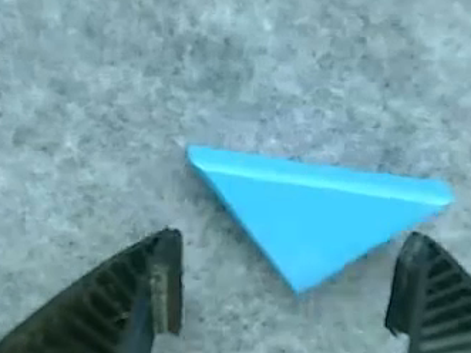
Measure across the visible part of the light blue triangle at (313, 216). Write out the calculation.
Physical span ≈ 2.4 cm
Edges: (302, 291), (321, 166)
Apparent span = √((321 - 302)² + (291 - 166)²) = 126 px
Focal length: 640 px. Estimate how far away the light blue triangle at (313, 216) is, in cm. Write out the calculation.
Depth = focal length × physical span / apparent span = 640 × 2.4 / 126 = 12.2 cm
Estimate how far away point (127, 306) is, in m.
0.101
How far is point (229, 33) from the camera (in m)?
0.111
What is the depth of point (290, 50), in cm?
11.2
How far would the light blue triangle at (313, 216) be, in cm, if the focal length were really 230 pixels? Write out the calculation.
Depth = focal length × physical span / apparent span = 230 × 2.4 / 126 = 4.4 cm
